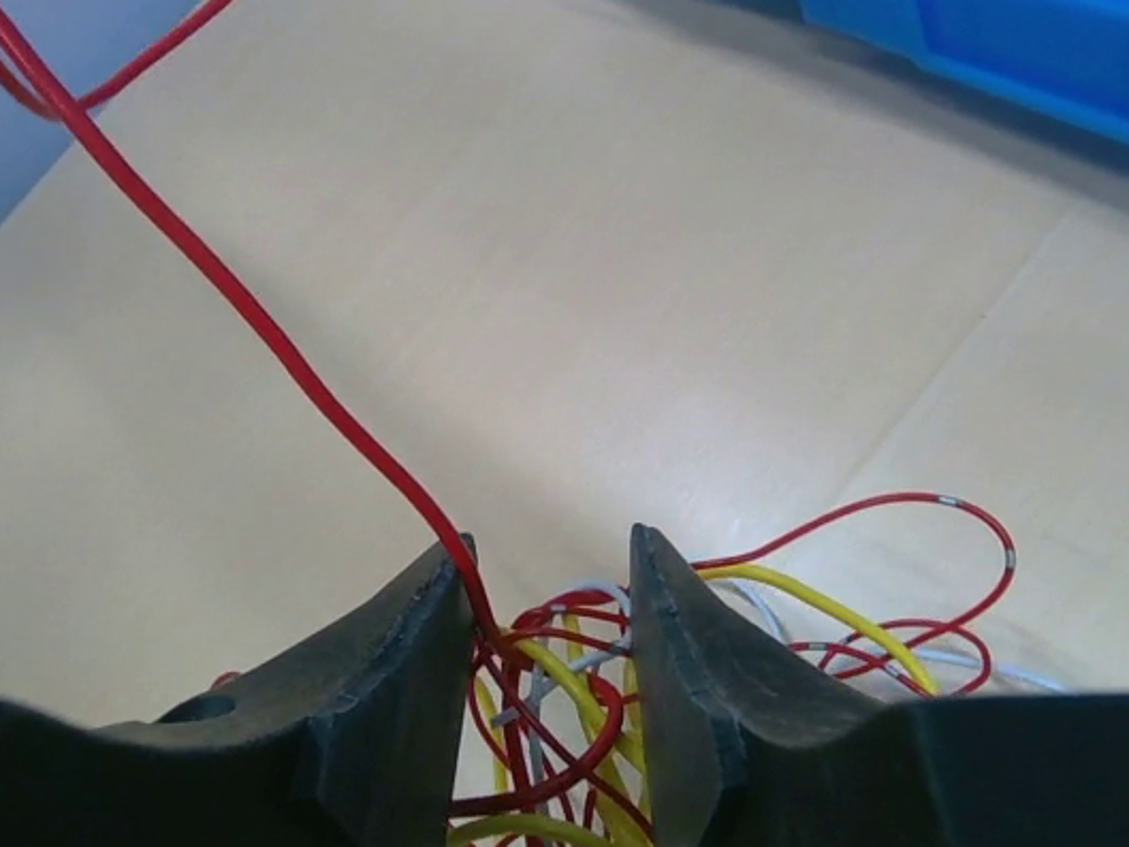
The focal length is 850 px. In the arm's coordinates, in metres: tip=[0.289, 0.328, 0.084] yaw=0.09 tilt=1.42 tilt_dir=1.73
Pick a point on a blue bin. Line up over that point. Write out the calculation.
Blue bin: pixel (1121, 30)
Going straight down, the gripper lands at: (673, 646)
Gap right in the picture ≈ 0.115 m
Gap up in the picture ≈ 0.089 m
Picture right, in the arm's axes = (cos(yaw), sin(yaw)) = (cos(0.09), sin(0.09)) = (0.996, 0.090)
Picture up, in the arm's axes = (-sin(yaw), cos(yaw)) = (-0.090, 0.996)
Move = gap right × picture right + gap up × picture up = 0.115 × (0.996, 0.090) + 0.089 × (-0.090, 0.996) = (0.107, 0.099) m
Target = tip + move = (0.289, 0.328) + (0.107, 0.099) = (0.396, 0.427) m
Distance to move = √(0.107² + 0.099²) = 0.146 m
Lined up to begin with (within 0.02 m)? 0.146 ≥ 0.02, so no
